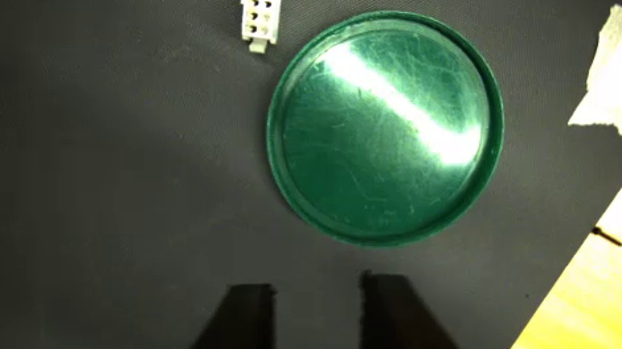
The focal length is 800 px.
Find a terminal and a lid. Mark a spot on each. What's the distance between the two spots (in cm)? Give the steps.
Terminal: pixel (261, 1), depth ≈ 24.7 cm
Lid: pixel (385, 127), depth ≈ 26.3 cm
Gap in the image plane ≈ 5.4 cm
Depth gap = 26.3 − 24.7 = 1.6 cm
Total distance = √(gap in the image plane² + depth gap²) = √(5.4² + 1.6²) = 5.6 cm
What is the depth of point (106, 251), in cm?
26.7
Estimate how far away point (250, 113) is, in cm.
26.1
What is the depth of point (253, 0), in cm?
24.9
